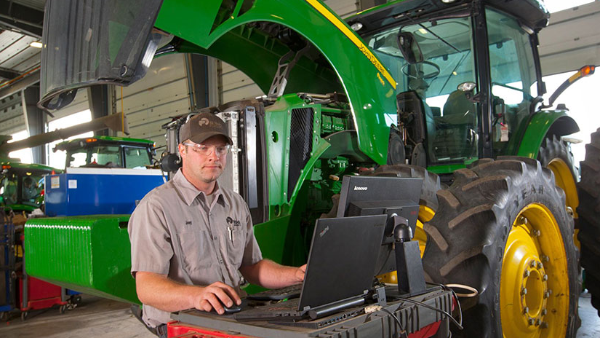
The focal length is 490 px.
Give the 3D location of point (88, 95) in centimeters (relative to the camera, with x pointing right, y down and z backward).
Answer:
(-641, -221, -1479)

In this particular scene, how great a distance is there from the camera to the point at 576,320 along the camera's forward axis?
2.87m

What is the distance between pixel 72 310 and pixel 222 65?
6277 millimetres

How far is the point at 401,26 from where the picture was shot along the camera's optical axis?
383 cm

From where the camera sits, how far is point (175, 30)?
2.40 meters

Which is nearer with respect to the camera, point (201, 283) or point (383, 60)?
point (201, 283)

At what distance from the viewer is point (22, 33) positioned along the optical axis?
13.2 meters

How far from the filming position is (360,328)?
4.52 ft

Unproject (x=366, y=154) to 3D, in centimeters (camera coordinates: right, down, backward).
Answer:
(45, -10, -338)

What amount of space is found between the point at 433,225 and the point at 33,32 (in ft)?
45.4

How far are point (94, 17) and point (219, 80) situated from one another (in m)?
8.68

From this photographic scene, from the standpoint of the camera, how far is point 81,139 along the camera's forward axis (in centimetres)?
833

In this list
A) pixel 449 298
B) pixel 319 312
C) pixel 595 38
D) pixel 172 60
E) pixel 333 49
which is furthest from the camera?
pixel 172 60

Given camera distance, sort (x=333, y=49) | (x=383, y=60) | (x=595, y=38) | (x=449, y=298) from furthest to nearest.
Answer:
(x=595, y=38) > (x=383, y=60) > (x=333, y=49) > (x=449, y=298)

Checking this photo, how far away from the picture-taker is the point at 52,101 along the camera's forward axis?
8.61 feet

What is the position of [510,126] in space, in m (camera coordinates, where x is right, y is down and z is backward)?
(1.68, -0.34, -3.96)

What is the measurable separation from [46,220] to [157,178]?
2565mm

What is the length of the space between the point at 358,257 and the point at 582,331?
3.44 m

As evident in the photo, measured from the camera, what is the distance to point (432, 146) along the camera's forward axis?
3.86 meters

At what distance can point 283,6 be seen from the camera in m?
2.91

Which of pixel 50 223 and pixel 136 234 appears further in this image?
pixel 50 223

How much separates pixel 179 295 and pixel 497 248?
143 centimetres

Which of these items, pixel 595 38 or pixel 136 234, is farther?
pixel 595 38
